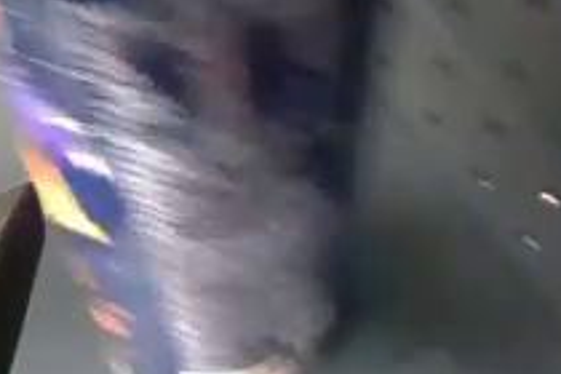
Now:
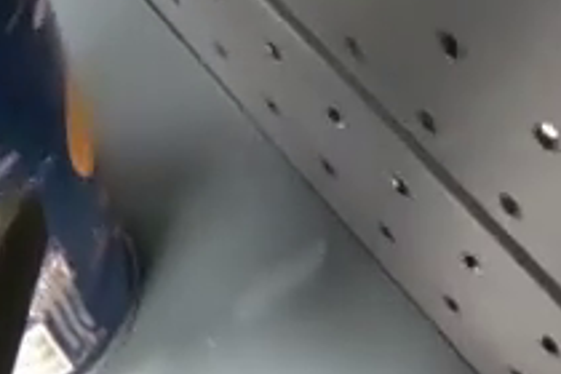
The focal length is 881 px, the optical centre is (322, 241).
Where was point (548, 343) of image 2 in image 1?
out of view
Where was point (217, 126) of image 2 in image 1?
[417, 188]
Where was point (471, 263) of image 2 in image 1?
out of view
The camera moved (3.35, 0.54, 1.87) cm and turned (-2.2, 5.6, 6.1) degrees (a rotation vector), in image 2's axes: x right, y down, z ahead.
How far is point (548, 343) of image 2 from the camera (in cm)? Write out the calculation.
In image 1: out of view, so can't triangulate
Depth ≈ 20.3 cm
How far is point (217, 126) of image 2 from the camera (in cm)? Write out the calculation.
In image 1: (417, 188)
Lens distortion: small
Without the rotation = (417, 188) rotated by (2.2, -5.6, -6.1) degrees = (323, 149)
Parallax in x = 323 - 217 = 106 px
Pixels from centre = 323 - 322 = 1 px
Depth = (focal length · move right - pixels from centre · move ahead) / parallax = (881 · 3.35 - 1 · 1.87) / 106 = (2951.35 - 1.87) / 106 = 2949.48 / 106 = 27.8 cm
